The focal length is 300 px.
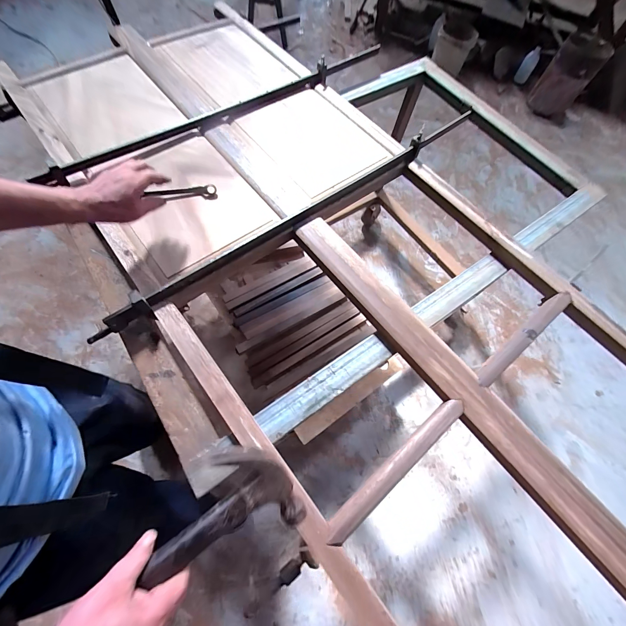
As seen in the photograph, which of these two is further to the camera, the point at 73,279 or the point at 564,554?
the point at 73,279

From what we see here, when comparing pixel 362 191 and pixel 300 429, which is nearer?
pixel 362 191

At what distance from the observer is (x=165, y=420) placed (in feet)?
1.629

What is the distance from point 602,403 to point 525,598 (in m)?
0.805

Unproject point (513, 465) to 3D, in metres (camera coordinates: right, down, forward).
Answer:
(0.323, 0.246, 0.477)

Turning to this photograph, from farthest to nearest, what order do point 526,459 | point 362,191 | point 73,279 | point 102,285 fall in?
1. point 73,279
2. point 362,191
3. point 102,285
4. point 526,459

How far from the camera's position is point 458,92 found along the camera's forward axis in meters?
1.002

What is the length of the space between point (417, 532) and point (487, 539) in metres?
0.246

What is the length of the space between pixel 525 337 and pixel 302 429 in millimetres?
694

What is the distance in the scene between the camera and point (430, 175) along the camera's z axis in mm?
707

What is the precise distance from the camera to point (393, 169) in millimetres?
724

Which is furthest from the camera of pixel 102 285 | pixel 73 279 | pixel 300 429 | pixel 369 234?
pixel 369 234

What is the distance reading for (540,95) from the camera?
1.917 m

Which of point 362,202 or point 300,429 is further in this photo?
point 362,202

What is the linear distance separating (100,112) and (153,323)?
54.4 centimetres

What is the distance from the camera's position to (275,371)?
1032mm

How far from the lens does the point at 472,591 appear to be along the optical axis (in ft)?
3.293

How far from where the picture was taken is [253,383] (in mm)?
1005

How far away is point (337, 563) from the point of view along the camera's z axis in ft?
1.314

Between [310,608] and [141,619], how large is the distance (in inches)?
38.67

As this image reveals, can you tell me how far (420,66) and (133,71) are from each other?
0.885 metres

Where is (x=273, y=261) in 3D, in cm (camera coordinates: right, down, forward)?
(-16.3, -21.0, 120.9)

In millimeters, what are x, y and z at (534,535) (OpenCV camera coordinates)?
(801, 806, 1071)
